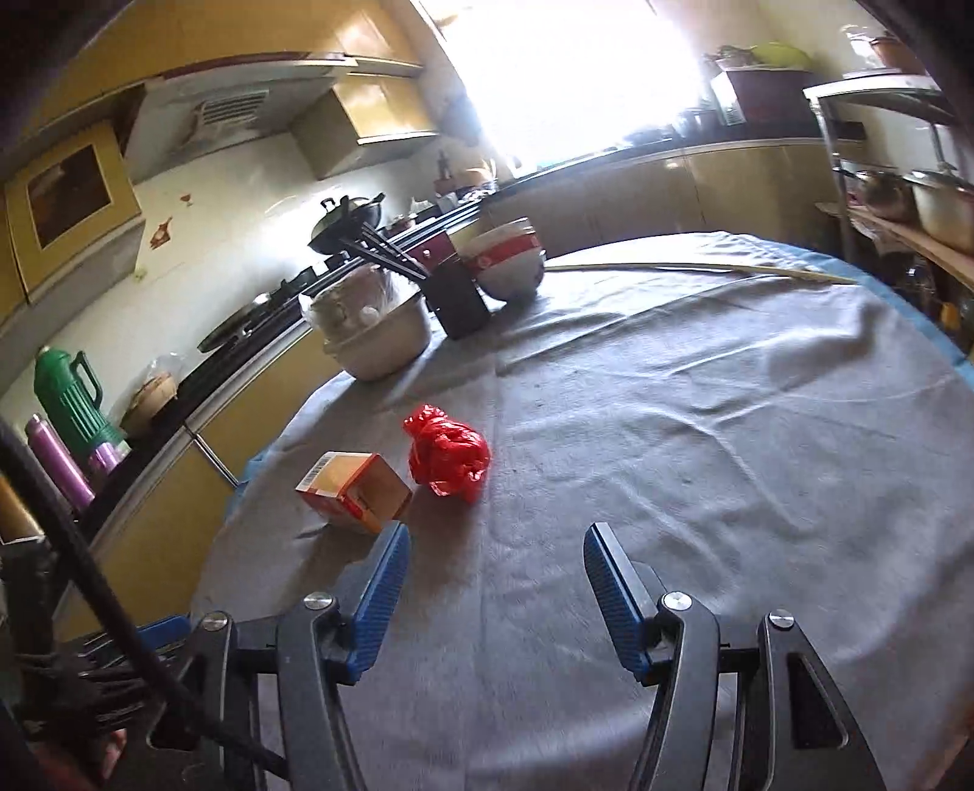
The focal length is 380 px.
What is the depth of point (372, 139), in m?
1.186
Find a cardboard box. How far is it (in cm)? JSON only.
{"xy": [357, 490], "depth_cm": 24.6}
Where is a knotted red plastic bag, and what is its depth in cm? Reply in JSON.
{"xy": [448, 457], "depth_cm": 24.4}
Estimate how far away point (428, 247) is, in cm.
107.9
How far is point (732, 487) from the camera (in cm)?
16.8
